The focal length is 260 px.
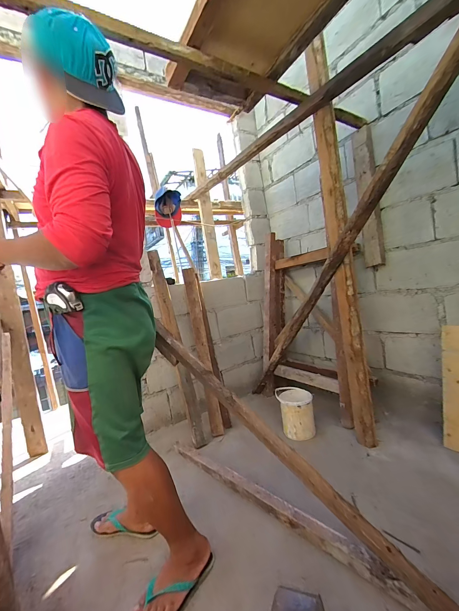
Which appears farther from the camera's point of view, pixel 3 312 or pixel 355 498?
pixel 3 312

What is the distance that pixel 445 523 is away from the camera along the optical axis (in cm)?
86.3

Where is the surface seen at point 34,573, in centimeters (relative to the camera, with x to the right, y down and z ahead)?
(-62.6, 86.2, 84.8)

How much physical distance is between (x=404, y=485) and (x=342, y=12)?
2439 millimetres

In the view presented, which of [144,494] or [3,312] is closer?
[144,494]

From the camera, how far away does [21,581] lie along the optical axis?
0.823 m

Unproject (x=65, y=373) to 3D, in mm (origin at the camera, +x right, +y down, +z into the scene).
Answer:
(-423, 175, 679)

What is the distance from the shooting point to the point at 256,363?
2058 mm

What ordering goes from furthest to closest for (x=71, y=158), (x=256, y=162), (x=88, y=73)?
(x=256, y=162), (x=88, y=73), (x=71, y=158)

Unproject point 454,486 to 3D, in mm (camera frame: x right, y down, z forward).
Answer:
(829, 669, 972)

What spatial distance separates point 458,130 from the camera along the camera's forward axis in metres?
1.149

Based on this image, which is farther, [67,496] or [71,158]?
[67,496]

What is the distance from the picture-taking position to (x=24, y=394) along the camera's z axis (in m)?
1.546

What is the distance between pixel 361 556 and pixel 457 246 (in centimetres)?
126.6

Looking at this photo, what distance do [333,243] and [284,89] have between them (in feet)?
2.290

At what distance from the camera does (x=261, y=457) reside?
1282mm

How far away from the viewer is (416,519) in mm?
885

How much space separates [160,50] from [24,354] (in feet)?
5.314

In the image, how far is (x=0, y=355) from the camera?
1352 mm

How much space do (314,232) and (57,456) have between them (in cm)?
211.2

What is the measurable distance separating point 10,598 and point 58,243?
33.16 inches

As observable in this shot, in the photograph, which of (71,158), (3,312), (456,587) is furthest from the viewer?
(3,312)

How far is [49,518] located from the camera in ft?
3.587
